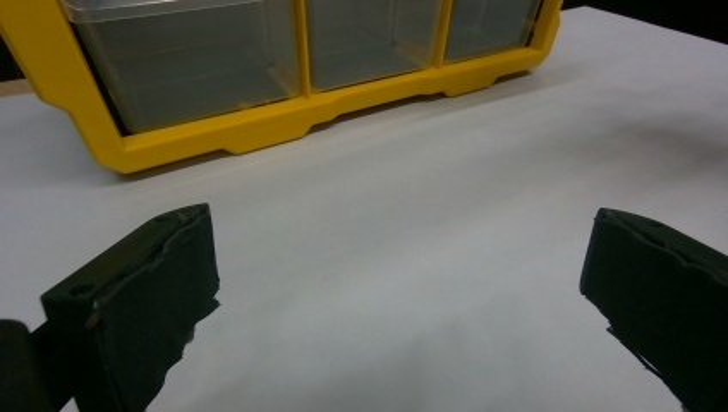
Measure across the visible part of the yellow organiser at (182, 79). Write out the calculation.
True span ≈ 32.1 cm
Edge pixels: (33, 86), (486, 86)
Apparent span = 486 − 33 = 453 px
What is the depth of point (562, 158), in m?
0.26
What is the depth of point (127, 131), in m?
0.22
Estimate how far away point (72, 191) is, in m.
0.22
